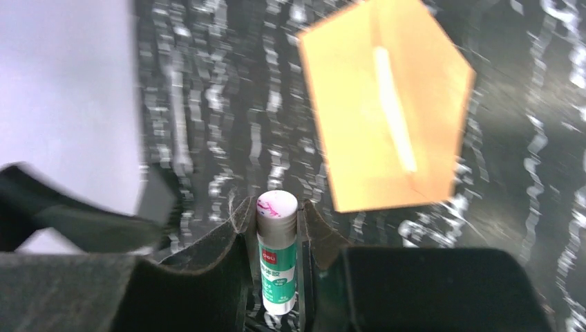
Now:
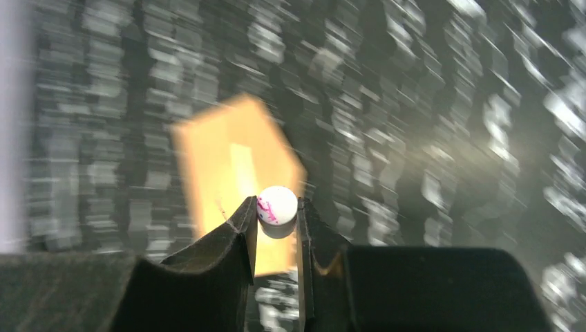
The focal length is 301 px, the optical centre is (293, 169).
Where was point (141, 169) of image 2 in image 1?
[261, 90]
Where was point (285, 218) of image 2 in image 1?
moved
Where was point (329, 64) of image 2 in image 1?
out of view
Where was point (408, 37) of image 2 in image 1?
out of view
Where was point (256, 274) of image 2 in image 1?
[400, 204]
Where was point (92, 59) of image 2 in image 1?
out of view
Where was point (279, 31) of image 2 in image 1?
out of view
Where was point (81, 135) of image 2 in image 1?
[197, 58]
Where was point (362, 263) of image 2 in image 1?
on the gripper
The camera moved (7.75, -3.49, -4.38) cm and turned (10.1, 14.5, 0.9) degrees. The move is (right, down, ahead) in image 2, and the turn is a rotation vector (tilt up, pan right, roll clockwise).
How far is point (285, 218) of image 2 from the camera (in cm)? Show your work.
In image 1: it moved, so can't triangulate
Depth ≈ 13.3 cm
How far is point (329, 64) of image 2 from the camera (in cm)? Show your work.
In image 1: out of view, so can't triangulate
Depth ≈ 33.6 cm
